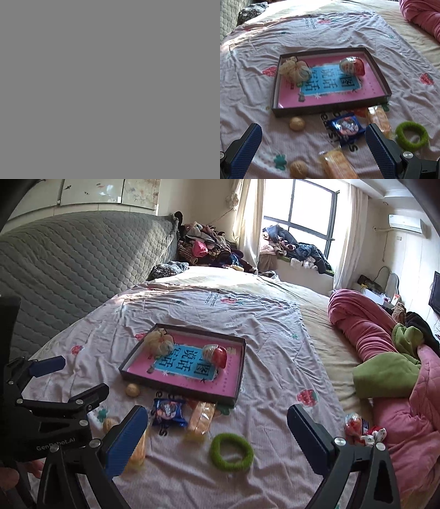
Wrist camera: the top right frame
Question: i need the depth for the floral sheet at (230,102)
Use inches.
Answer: 13.9 in.

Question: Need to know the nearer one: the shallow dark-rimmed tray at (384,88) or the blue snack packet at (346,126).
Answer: The blue snack packet.

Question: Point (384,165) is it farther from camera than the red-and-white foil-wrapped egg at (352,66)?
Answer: no

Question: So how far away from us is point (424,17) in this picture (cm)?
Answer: Estimated at 70.1 cm.

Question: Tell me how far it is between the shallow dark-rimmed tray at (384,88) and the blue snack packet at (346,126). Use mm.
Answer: 172 mm

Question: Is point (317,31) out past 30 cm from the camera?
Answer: yes

